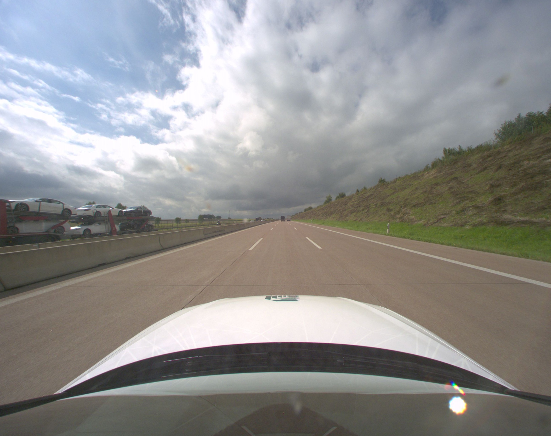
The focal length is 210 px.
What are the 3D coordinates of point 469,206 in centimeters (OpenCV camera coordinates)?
(1545, -85, 1675)

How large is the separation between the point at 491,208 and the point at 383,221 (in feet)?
43.7

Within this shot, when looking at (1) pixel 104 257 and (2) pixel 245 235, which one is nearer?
(1) pixel 104 257

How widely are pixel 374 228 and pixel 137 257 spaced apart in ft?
79.4

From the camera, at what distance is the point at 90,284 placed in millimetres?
4963

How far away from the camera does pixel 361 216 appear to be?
127 ft

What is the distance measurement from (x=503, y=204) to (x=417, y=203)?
10524mm

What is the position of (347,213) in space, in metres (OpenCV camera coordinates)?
(15.99, -0.72, 48.19)

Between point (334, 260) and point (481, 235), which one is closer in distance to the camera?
point (334, 260)

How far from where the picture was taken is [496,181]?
58.6ft

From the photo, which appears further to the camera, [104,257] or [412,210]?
[412,210]

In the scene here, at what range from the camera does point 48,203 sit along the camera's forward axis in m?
16.6

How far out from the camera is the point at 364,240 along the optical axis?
13651mm

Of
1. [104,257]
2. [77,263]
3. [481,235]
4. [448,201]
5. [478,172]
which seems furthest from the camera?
[478,172]

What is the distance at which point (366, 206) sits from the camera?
43.1 meters

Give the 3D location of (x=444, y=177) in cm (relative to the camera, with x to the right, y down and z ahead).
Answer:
(2238, -528, 2790)

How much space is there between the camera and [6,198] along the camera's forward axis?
13733 mm

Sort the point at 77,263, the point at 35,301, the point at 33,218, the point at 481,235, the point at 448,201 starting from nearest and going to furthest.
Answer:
1. the point at 35,301
2. the point at 77,263
3. the point at 481,235
4. the point at 33,218
5. the point at 448,201

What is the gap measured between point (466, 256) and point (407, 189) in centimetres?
3122

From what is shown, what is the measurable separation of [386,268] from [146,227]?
30022 millimetres

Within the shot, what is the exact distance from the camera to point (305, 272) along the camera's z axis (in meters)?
5.83

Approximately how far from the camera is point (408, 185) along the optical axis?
3684cm

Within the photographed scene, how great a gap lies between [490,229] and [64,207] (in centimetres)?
3183
